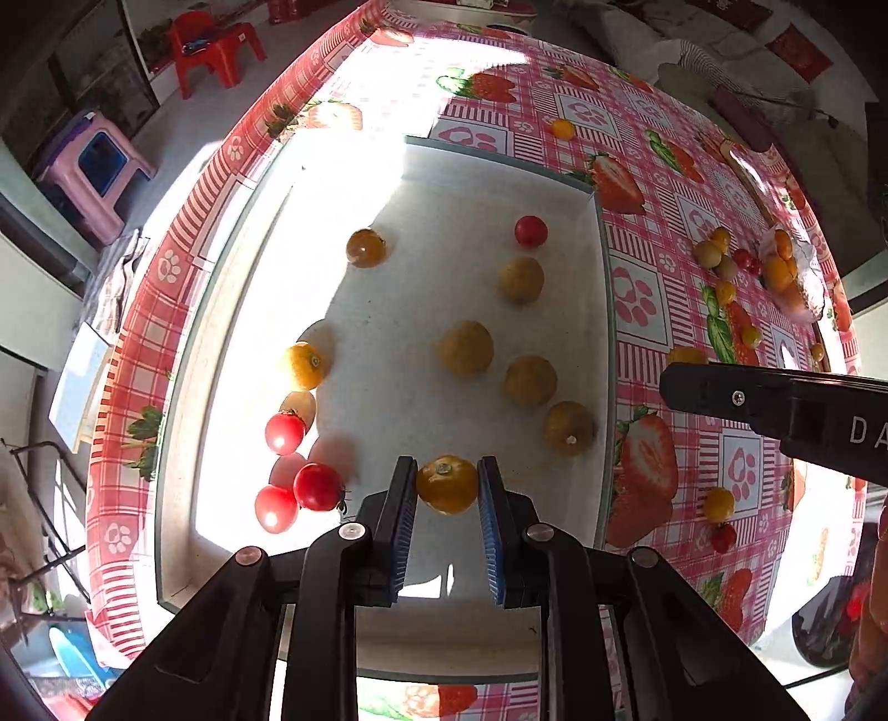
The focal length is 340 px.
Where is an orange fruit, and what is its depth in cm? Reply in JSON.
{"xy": [448, 479], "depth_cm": 11.6}
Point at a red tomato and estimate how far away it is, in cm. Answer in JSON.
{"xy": [319, 484], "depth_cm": 13.6}
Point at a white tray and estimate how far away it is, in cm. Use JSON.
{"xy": [445, 208], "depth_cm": 20.4}
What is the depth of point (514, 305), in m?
0.192
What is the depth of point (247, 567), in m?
0.062
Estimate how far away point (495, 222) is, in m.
0.207
